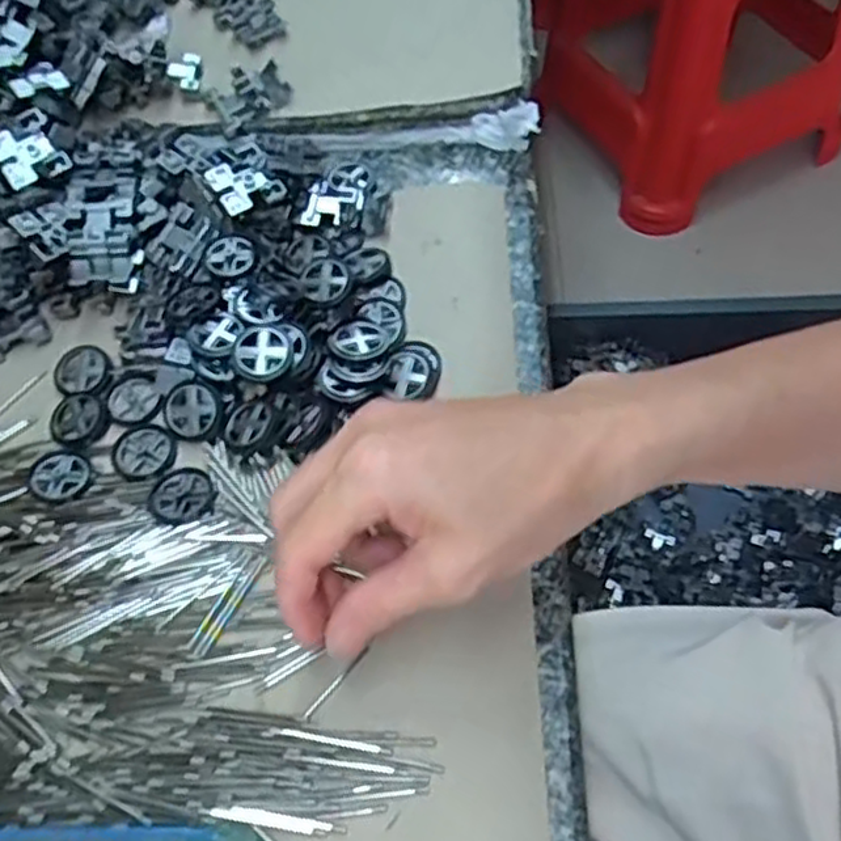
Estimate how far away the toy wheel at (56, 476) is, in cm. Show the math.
Endpoints: (28, 477), (93, 477)
Actual size ~ 2.8 cm
Apparent size = 93 - 28 = 65 px
Focal length ~ 860 px
Depth = focal length * actual size / apparent size = 860 * 2.8 / 65 = 37.0 cm
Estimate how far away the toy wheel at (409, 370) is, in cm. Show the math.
Endpoints: (412, 340), (412, 400)
Actual size ~ 2.7 cm
Apparent size = 400 - 340 = 60 px
Depth = focal length * actual size / apparent size = 860 * 2.7 / 60 = 38.7 cm
